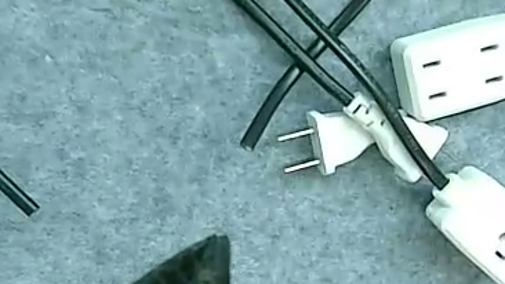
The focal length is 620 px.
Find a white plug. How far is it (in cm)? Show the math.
Pixel: (460, 66)
Edges: (461, 23), (483, 105)
Apparent span = √((483 − 461)² + (105 − 23)²) = 85 px
Physical span ≈ 3.1 cm
Depth = focal length × physical span ÷ apparent span = 620 × 3.1 ÷ 85 = 22.6 cm
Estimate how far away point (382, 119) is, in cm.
23.2
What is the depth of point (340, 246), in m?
0.256
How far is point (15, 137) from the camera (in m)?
0.232
